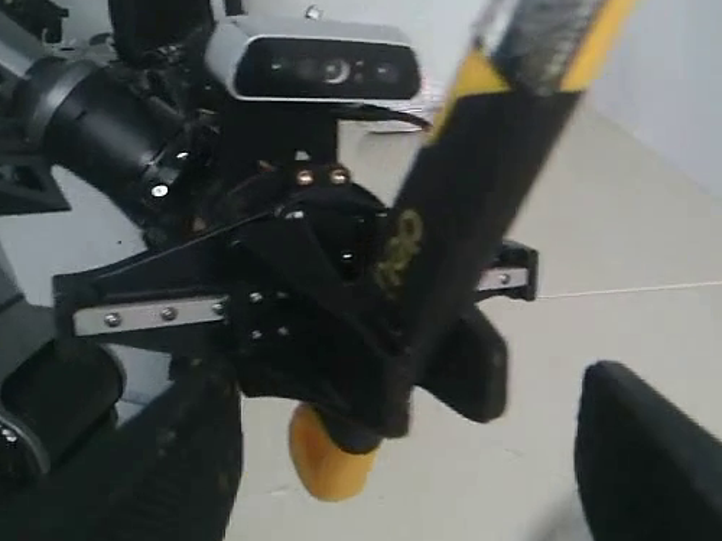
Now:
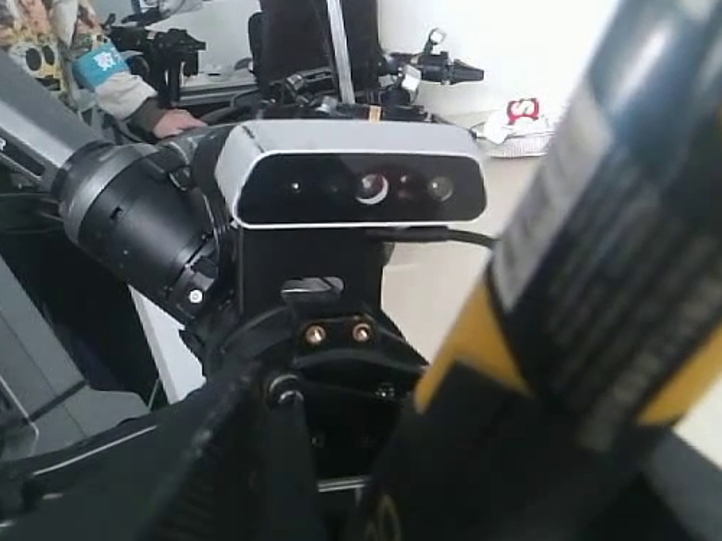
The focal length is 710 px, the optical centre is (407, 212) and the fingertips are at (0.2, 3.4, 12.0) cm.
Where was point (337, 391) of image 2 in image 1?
[328, 214]
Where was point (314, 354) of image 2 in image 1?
[310, 189]
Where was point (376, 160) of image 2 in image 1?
[337, 47]
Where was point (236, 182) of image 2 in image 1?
[229, 62]
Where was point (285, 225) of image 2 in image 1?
[270, 98]
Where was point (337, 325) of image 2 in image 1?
[320, 170]
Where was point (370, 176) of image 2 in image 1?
[333, 61]
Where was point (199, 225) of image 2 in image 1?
[160, 128]
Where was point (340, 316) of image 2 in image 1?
[321, 165]
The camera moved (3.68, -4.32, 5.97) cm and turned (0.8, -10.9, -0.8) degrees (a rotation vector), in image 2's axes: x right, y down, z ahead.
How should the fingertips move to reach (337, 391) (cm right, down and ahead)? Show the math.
Same point in image 1: (328, 214)
Lens distortion: small
Corrected for the turn = (328, 214) rotated by (-0.8, 10.9, 0.8) degrees = (463, 224)
Shift in y = 224 - 391 = -167 px
Pixels from centre = 224 - 212 = 12 px
Depth = (focal length * move down - pixels from centre * move ahead) / shift = (710 * (-4.32) - 12 * 5.97) / (-167) = (-3067.2 - 71.64) / (-167) = -3138.84 / (-167) = 18.8 cm
Right of the camera = (x - centre x) * depth / focal length = (337 - 407) * 18.8 / 710 = -1.9 cm
Down from the camera = (y - centre y) * depth / focal length = (391 - 212) * 18.8 / 710 = 4.7 cm
From the fingertips = (right, down, depth) - fingertips = (-1.9, 4.7, 18.8) - (0.2, 3.4, 12.0) = (-2.1, 1.3, 6.8) cm
Would closing now pinch that exact spot? no
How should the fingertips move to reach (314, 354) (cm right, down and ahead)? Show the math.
Same point in image 1: (310, 189)
Lens distortion: small
Corrected for the turn = (310, 189) rotated by (-0.8, 10.9, 0.8) degrees = (446, 199)
Shift in y = 199 - 354 = -155 px
Pixels from centre = 199 - 212 = -13 px
Depth = (focal length * move down - pixels from centre * move ahead) / shift = (710 * (-4.32) - (-13) * 5.97) / (-155) = (-3067.2 - (-77.61)) / (-155) = -2989.59 / (-155) = 19.3 cm
Right of the camera = (x - centre x) * depth / focal length = (314 - 407) * 19.3 / 710 = -2.5 cm
Down from the camera = (y - centre y) * depth / focal length = (354 - 212) * 19.3 / 710 = 3.9 cm
From the fingertips = (right, down, depth) - fingertips = (-2.5, 3.9, 19.3) - (0.2, 3.4, 12.0) = (-2.7, 0.5, 7.3) cm
Would closing now pinch that exact spot? no
